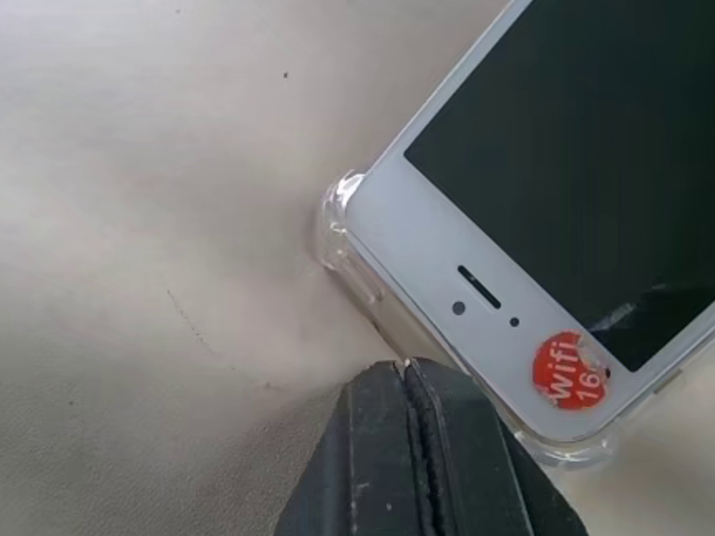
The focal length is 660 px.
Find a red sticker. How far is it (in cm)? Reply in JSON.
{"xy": [569, 375], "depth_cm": 9.6}
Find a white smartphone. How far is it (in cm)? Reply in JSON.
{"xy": [651, 143], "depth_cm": 9.1}
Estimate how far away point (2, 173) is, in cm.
11.4
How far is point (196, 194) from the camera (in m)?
0.116
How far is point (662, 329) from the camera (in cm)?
9.0
